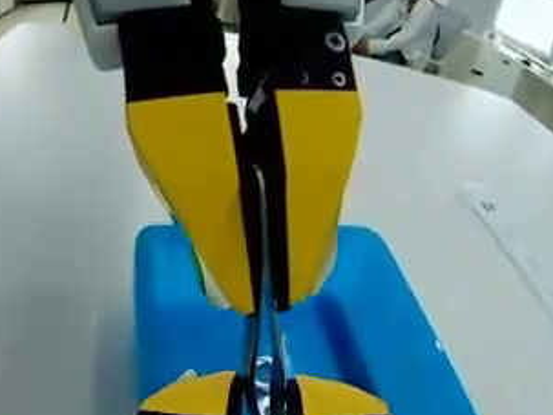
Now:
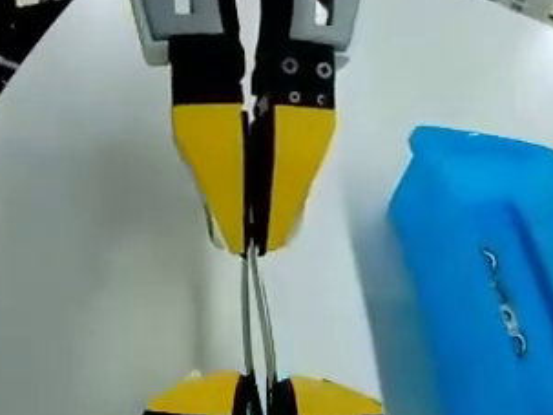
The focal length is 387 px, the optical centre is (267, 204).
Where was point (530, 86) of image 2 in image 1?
[403, 148]
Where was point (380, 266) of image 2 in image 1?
[122, 378]
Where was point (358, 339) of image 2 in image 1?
out of view
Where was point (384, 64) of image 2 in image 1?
hidden
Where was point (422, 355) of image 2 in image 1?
out of view
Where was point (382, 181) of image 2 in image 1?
hidden
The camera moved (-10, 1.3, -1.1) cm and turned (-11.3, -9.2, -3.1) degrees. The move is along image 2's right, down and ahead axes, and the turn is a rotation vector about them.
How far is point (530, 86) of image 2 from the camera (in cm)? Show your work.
In image 1: (403, 148)
Lens distortion: too large to triangulate
Depth ~ 38.4 cm
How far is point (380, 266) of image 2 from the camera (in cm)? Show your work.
In image 1: (122, 378)
Lens distortion: too large to triangulate
Depth ~ 18.9 cm
